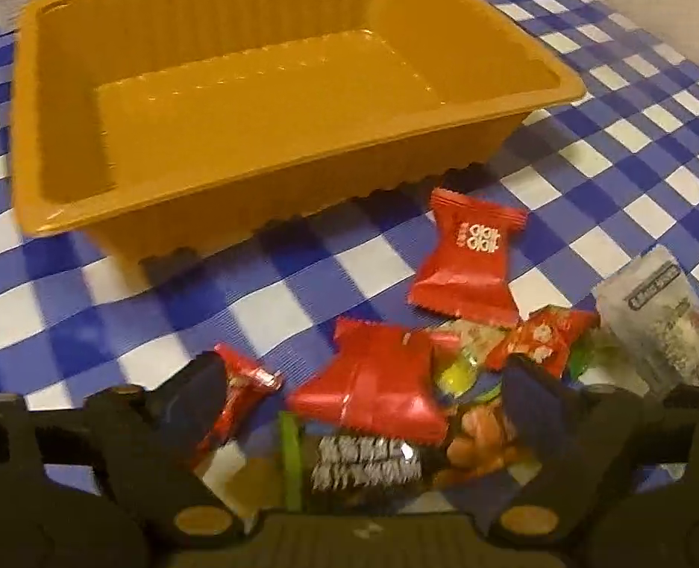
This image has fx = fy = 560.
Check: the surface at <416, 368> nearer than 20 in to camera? yes
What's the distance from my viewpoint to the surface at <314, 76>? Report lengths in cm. 35.2 cm
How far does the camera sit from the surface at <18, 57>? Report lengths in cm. 24.1 cm
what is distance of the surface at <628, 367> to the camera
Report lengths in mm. 234 mm
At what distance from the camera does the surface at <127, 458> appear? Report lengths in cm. 7.6 cm
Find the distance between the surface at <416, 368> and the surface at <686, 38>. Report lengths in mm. 467 mm
